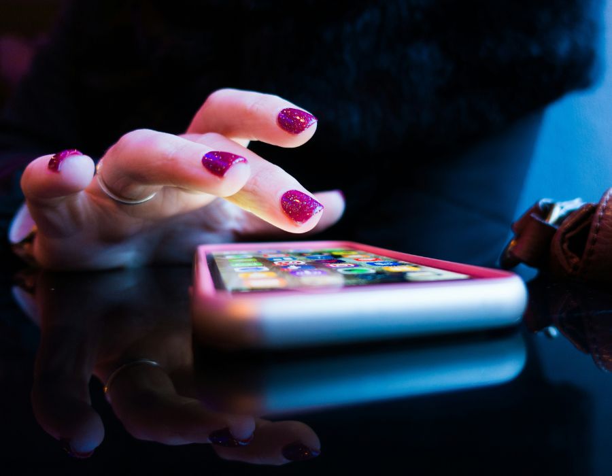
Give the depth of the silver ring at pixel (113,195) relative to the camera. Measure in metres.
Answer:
0.201
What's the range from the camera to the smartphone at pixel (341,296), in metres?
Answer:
0.125
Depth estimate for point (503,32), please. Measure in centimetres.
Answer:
25.6
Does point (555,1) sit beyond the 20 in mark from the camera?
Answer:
No
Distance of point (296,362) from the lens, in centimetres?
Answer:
12.5
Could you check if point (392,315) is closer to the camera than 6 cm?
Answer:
No
